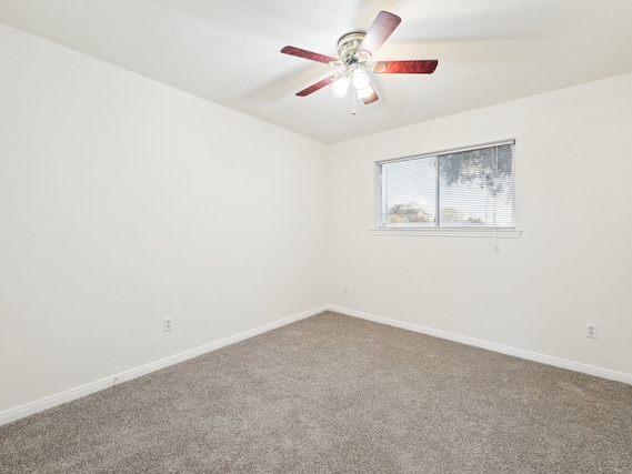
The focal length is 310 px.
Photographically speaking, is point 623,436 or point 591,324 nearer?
point 623,436

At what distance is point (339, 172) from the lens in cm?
413

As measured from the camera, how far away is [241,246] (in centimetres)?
316

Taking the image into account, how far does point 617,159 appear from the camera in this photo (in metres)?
2.38

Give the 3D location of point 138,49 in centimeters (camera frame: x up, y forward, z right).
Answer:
(126, 204, -119)

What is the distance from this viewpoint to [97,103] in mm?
2146

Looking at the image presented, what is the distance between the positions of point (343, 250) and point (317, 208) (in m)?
0.67

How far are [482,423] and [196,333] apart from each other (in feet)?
7.51

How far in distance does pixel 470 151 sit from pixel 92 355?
147 inches

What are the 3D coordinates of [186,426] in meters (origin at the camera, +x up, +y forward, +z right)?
(-1.11, 1.79, -0.76)

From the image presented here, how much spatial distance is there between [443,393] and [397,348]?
81 centimetres

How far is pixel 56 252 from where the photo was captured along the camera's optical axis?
198cm

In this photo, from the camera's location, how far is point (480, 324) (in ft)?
9.97

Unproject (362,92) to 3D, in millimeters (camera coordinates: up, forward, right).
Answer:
(961, 2050, 309)

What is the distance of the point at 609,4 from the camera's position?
5.41ft

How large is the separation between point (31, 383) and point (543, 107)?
14.2 ft

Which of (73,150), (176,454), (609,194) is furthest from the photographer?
(609,194)

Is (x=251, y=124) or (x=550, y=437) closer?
(x=550, y=437)

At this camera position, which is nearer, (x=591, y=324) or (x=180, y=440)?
(x=180, y=440)

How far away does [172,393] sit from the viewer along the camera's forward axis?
2.15 meters

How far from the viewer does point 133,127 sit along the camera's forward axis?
2344mm

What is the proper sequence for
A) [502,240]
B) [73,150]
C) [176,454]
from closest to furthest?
[176,454] < [73,150] < [502,240]

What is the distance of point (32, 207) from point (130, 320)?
101 centimetres
